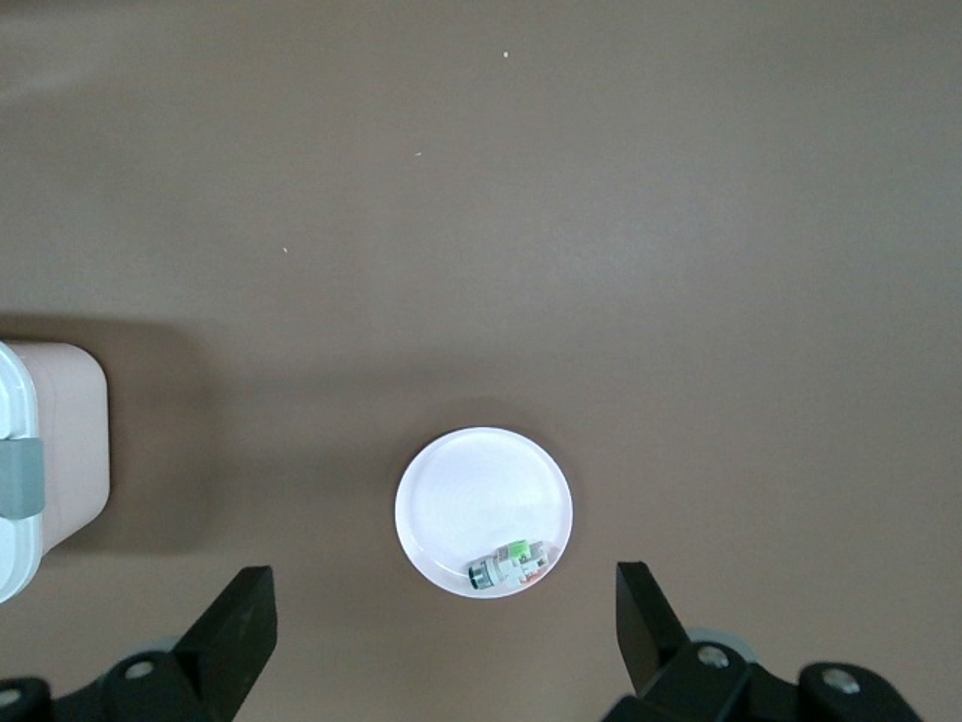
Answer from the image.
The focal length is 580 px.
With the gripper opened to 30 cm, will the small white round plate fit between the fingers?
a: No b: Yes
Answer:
b
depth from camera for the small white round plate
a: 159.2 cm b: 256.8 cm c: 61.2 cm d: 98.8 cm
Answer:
c
